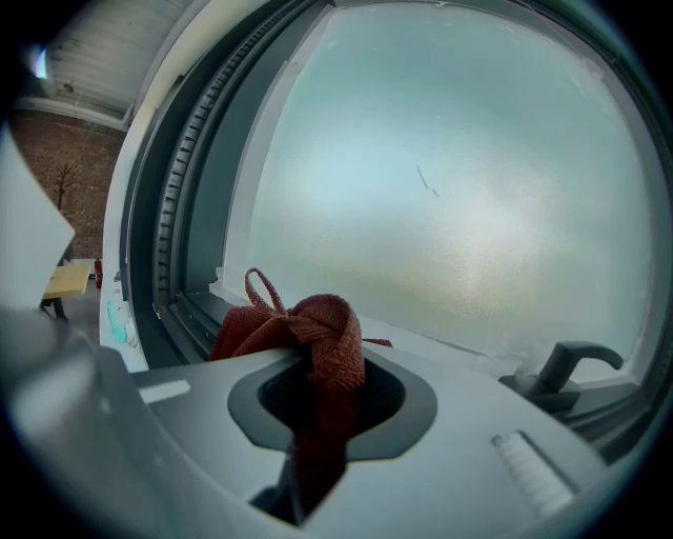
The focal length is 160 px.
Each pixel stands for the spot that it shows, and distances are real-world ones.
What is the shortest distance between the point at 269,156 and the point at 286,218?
9.0 cm

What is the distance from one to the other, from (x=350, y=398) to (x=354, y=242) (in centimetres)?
10.8

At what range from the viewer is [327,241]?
14.0 cm

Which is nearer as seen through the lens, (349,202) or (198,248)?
(349,202)

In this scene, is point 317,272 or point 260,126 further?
point 260,126

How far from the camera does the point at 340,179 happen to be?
135 mm

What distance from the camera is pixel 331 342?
7.4 centimetres

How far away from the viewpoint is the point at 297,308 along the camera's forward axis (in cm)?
9.0

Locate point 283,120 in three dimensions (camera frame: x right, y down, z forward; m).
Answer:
(-0.067, -0.184, 0.158)

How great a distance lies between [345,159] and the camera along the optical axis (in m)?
0.132

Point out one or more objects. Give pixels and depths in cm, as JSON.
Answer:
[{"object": "cloth", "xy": [315, 335], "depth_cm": 7.8}, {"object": "frosted pane", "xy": [452, 180], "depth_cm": 10.1}]

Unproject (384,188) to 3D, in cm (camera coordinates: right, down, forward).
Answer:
(4.0, -6.2, 12.1)

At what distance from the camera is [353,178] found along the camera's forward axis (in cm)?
13.0

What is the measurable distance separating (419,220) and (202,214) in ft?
0.752

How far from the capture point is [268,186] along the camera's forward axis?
164 millimetres

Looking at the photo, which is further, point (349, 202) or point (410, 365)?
point (349, 202)

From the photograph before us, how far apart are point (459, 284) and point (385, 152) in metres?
0.125

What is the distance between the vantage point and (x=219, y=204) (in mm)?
170
